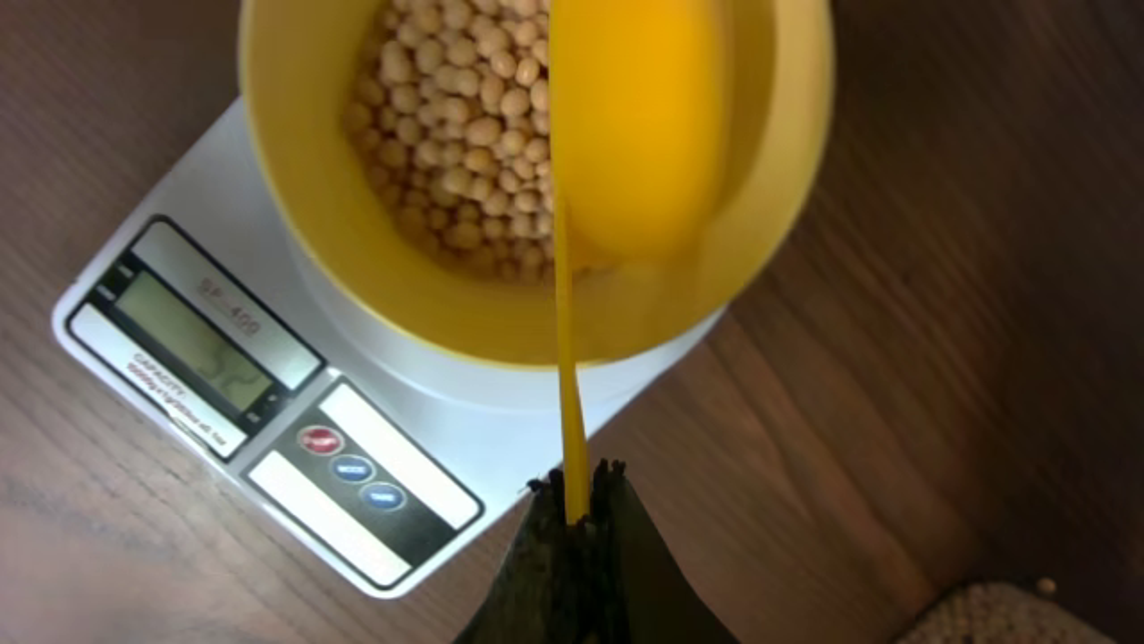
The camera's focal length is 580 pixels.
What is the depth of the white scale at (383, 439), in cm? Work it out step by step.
Real span ≈ 15.1 cm
Edge pixels: (136, 210), (495, 520)
Span in the image = √((495 - 136)² + (520 - 210)²) = 474 px
Distance from the camera = focal length · real span / span in the image = 580 · 15.1 / 474 = 18.5 cm
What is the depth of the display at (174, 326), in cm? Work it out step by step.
Real span ≈ 5.1 cm
Edge pixels: (128, 286), (256, 396)
Span in the image = √((256 - 128)² + (396 - 286)²) = 169 px
Distance from the camera = focal length · real span / span in the image = 580 · 5.1 / 169 = 17.5 cm
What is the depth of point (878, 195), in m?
0.212
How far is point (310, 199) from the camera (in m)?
0.124
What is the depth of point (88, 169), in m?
0.190
